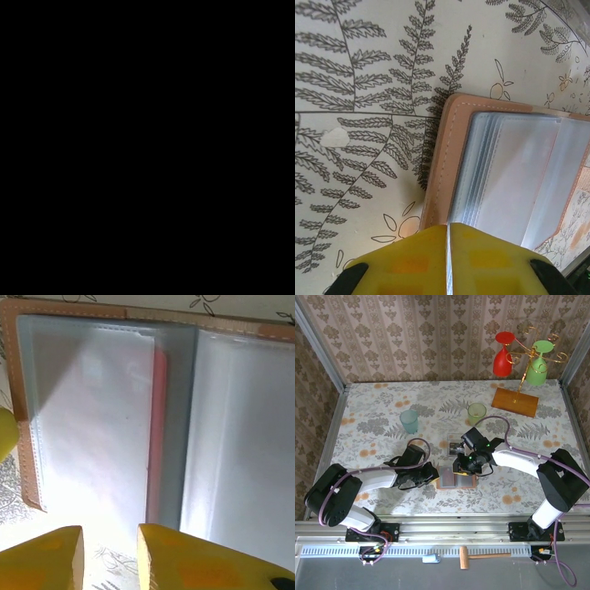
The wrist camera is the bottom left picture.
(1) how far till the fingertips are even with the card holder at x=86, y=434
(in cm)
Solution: 5.1
